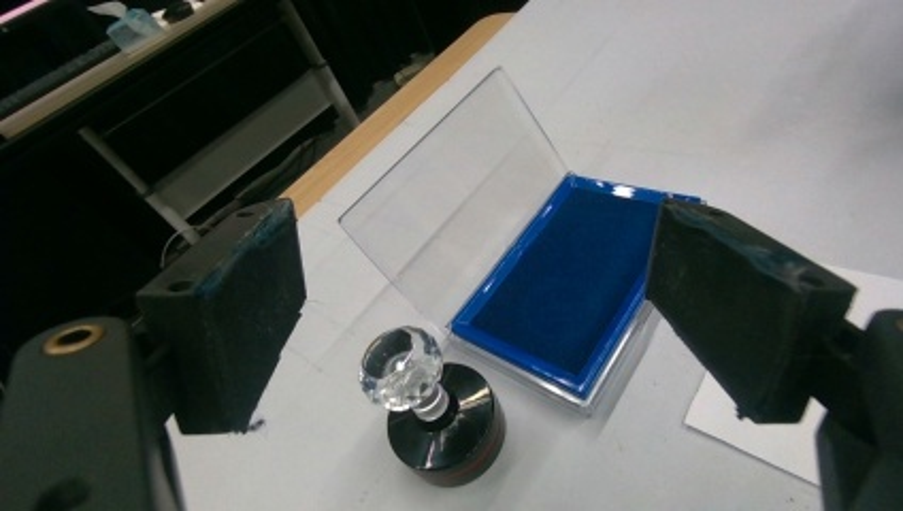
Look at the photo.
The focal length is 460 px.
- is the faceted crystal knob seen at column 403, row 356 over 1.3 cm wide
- Yes
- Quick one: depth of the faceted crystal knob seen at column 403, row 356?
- 177 mm
